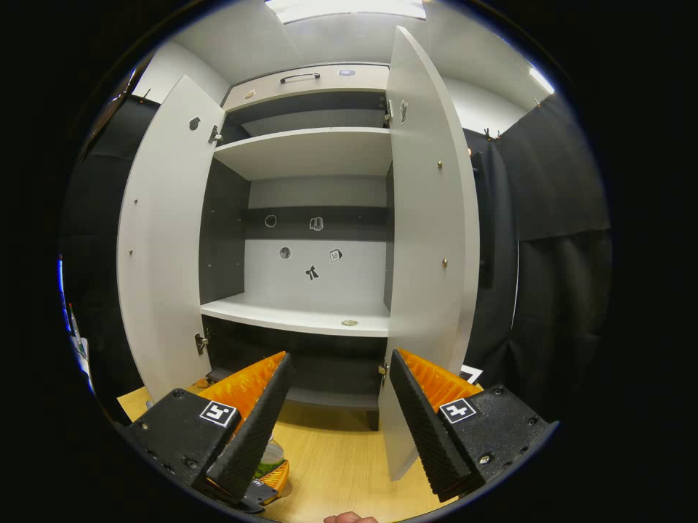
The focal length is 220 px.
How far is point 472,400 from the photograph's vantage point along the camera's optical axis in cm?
6.5

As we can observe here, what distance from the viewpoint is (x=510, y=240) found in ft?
3.011

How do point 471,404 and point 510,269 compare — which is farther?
point 510,269

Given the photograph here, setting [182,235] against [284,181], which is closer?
[182,235]

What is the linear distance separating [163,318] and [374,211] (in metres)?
0.750

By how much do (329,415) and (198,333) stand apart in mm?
468

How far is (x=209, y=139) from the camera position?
42.1 centimetres

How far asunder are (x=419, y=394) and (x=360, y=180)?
2.591 feet

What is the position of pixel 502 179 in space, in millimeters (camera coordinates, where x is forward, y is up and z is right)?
(889, 551, 870)

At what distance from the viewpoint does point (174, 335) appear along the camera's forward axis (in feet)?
1.237

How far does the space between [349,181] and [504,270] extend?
0.915 metres

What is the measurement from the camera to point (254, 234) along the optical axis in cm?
81.7

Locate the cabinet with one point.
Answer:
(305,319)

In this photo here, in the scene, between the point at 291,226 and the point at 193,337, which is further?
the point at 291,226

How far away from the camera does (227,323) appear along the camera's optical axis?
2.106 ft

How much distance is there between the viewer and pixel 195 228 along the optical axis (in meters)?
0.475

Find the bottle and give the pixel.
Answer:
[270, 457]

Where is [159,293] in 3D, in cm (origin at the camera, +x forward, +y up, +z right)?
(34.5, -6.9, -42.6)

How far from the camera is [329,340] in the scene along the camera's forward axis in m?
0.726
